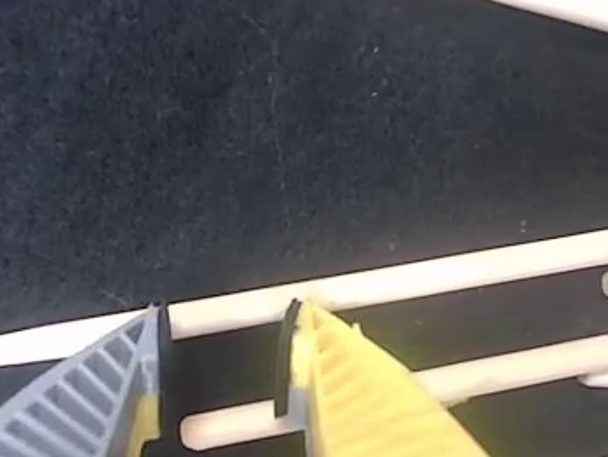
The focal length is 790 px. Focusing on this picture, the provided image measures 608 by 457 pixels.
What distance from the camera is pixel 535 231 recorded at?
0.140 metres

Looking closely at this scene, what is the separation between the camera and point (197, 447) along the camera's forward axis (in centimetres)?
13.6

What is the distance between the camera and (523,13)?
13.8 centimetres

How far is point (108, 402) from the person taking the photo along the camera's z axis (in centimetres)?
10.1

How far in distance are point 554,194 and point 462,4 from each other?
0.036m

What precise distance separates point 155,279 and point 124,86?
0.033 metres

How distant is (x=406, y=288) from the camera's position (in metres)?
0.137

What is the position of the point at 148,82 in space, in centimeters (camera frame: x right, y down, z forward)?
(-2.6, -2.4, 13.1)

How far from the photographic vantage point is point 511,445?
5.55 inches

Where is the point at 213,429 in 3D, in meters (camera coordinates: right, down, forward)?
(-0.016, 0.035, 0.136)

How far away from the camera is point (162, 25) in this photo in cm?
13.1

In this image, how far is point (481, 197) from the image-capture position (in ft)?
0.454

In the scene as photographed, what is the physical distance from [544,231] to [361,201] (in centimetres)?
3.2

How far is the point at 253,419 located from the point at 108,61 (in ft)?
0.215

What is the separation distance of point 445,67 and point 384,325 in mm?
45

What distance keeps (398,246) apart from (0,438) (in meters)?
0.072

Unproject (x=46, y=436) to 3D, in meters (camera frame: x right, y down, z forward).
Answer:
(-0.031, 0.025, 0.093)

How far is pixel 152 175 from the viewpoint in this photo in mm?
132
